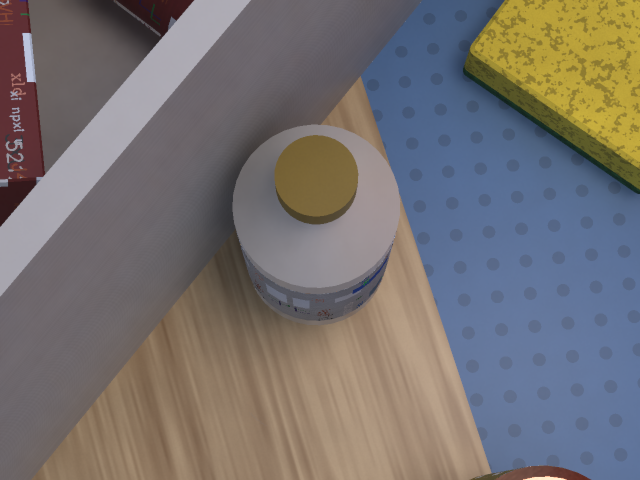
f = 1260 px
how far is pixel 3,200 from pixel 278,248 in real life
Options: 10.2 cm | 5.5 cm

10.2 cm

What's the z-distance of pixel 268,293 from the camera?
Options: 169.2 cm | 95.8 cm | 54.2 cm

54.2 cm

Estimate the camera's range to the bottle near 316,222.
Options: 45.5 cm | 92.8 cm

45.5 cm

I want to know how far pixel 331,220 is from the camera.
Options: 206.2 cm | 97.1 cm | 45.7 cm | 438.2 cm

45.7 cm

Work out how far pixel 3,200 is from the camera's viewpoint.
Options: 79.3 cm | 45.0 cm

45.0 cm

